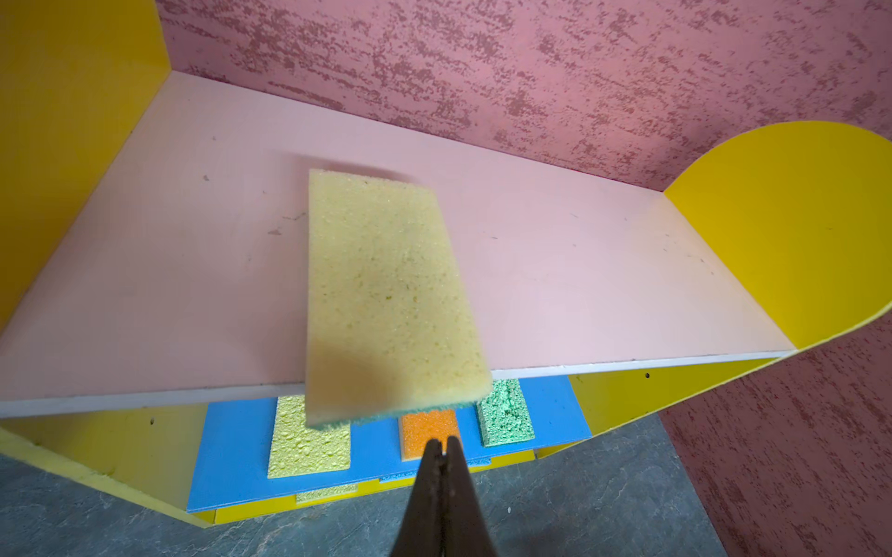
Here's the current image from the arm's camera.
1. How wide is the yellow sponge, so I know how far to open the claw?
About 2.7 inches
